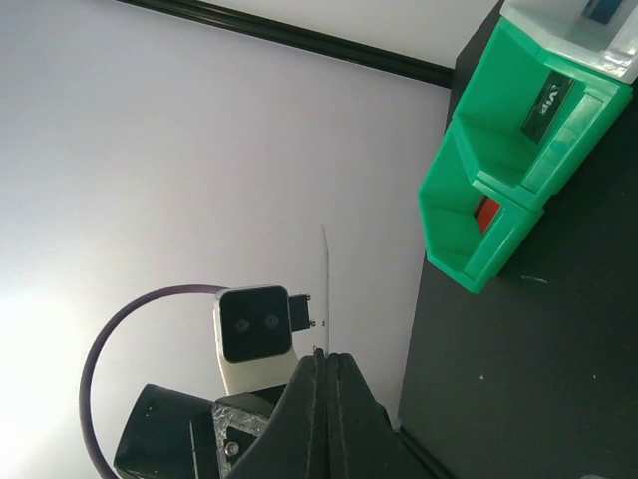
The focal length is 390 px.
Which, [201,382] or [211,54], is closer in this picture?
[201,382]

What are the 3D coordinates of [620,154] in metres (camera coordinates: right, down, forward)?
(0.248, -0.070, 0.313)

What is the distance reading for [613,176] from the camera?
1.033 ft

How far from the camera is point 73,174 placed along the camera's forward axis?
718 mm

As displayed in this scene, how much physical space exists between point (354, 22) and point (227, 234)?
1.591ft

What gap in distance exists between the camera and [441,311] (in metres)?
0.583

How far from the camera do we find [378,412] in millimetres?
64

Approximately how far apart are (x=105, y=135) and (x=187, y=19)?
297 millimetres

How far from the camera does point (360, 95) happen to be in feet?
2.684

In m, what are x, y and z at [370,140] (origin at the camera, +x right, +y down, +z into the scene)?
(0.114, -0.207, 0.803)

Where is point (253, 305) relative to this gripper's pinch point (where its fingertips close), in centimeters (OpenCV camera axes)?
(-3.8, 0.4, 13.1)

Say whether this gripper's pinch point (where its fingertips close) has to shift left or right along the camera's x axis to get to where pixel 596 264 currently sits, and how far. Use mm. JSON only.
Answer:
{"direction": "right", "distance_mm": 224}

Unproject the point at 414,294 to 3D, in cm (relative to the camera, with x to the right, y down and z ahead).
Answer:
(19.3, 10.5, 76.0)

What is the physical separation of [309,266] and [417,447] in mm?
349

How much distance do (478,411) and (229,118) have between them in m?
0.658

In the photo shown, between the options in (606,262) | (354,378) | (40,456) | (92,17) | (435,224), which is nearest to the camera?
(354,378)

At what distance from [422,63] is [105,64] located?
2.118ft

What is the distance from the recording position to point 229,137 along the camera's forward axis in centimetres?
77.1

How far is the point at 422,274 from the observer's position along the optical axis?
2.301 feet

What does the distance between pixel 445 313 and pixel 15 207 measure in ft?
2.492

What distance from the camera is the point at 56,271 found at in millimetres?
689

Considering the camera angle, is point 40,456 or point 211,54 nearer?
point 40,456

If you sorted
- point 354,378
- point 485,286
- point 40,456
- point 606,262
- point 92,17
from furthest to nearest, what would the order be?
point 92,17 > point 40,456 > point 485,286 > point 606,262 > point 354,378

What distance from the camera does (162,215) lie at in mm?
730

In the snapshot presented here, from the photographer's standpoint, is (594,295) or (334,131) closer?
(594,295)

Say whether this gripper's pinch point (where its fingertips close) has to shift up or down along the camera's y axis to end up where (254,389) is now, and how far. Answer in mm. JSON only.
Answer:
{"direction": "down", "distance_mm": 49}

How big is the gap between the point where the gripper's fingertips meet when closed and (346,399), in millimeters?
27
